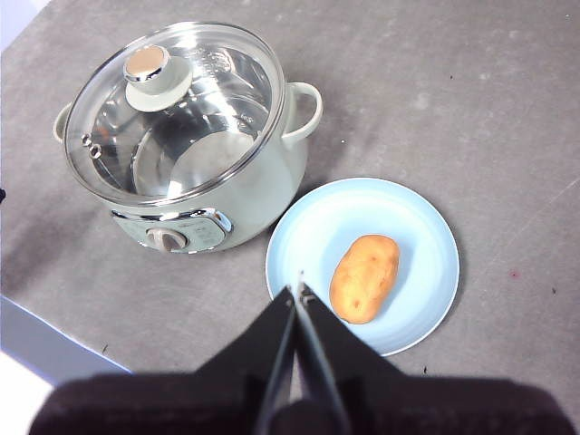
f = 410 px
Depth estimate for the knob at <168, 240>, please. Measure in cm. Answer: 41.1
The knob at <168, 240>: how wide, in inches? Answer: 1.5
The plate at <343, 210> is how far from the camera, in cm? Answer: 48.0
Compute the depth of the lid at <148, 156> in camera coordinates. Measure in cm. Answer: 51.3
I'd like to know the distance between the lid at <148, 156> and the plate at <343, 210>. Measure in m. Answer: 0.252
